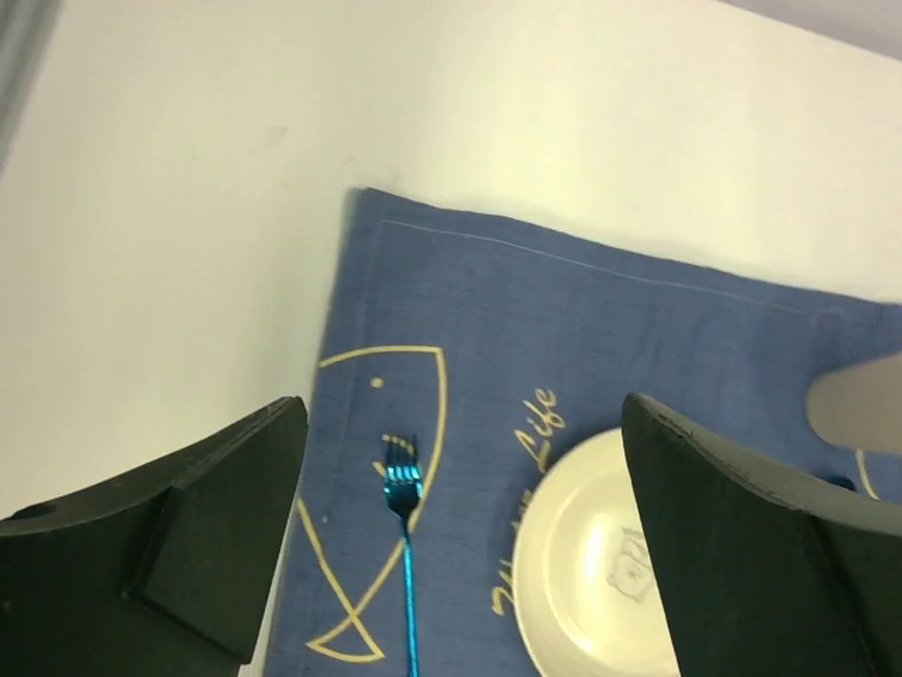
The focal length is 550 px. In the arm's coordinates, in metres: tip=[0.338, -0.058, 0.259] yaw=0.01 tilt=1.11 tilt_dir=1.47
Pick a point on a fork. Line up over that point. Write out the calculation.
Fork: pixel (402, 487)
Going straight down, the gripper lands at: (390, 443)
Offset right in the image ≈ 0.009 m
Offset up in the image ≈ -0.030 m
Image right, in the arm's axes = (cos(yaw), sin(yaw)) = (cos(0.01), sin(0.01)) = (1.000, 0.010)
Image up, in the arm's axes = (-sin(yaw), cos(yaw)) = (-0.010, 1.000)
Move = offset right × image right + offset up × image up = 0.009 × (1.000, 0.010) + (-0.030) × (-0.010, 1.000) = (0.009, -0.030) m
New position = tip + move = (0.338, -0.058) + (0.009, -0.030) = (0.347, -0.088) m
Distance to move = √(0.009² + (-0.030)²) = 0.031 m
Lined up before moving (within 0.02 m)? 0.031 ≥ 0.02, so no
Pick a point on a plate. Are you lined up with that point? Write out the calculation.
Plate: pixel (589, 612)
Going straight down, the gripper lands at: (390, 443)
Offset right in the image ≈ 0.140 m
Offset up in the image ≈ -0.114 m
Image right, in the arm's axes = (cos(yaw), sin(yaw)) = (cos(0.01), sin(0.01)) = (1.000, 0.010)
Image up, in the arm's axes = (-sin(yaw), cos(yaw)) = (-0.010, 1.000)
Move = offset right × image right + offset up × image up = 0.140 × (1.000, 0.010) + (-0.114) × (-0.010, 1.000) = (0.141, -0.113) m
New position = tip + move = (0.338, -0.058) + (0.141, -0.113) = (0.479, -0.171) m
Distance to move = √(0.141² + (-0.113)²) = 0.181 m
Lined up (within 0.02 m)? 0.181 ≥ 0.02, so no
